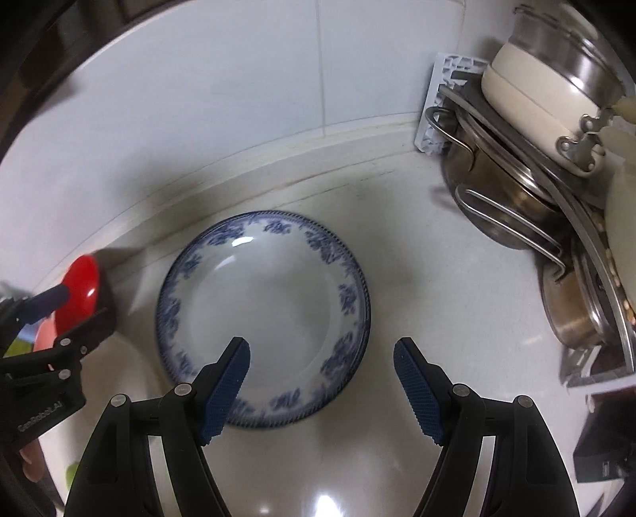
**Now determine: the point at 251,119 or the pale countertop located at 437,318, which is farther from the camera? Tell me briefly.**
the point at 251,119

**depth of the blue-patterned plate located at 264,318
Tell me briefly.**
Maybe 19.9 cm.

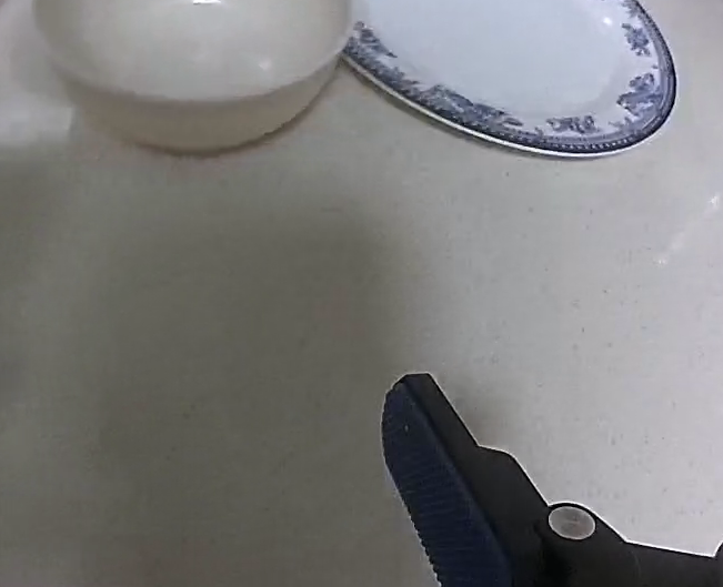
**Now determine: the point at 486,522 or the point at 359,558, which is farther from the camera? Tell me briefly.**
the point at 359,558

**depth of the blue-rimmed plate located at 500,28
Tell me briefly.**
Maybe 32.2 cm.

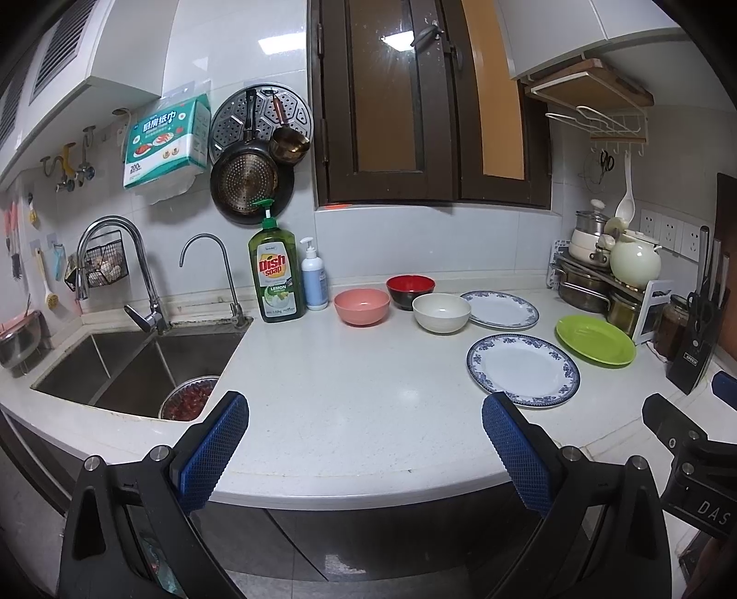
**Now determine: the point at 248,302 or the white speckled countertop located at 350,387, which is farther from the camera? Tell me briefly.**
the point at 248,302

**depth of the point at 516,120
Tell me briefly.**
Maybe 66.1 cm.

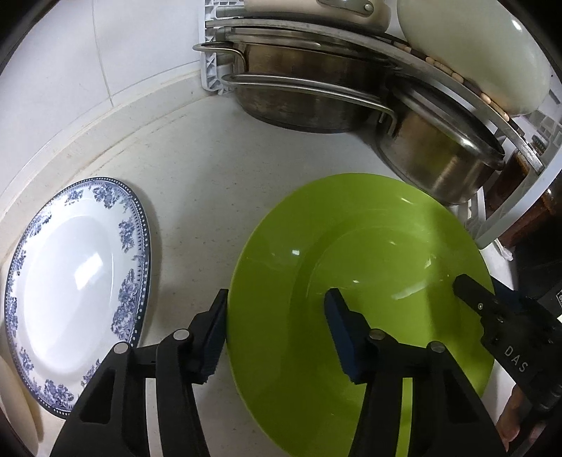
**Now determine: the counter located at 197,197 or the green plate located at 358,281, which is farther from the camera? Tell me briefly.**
the counter

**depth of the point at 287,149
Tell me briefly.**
Maybe 20.1 cm.

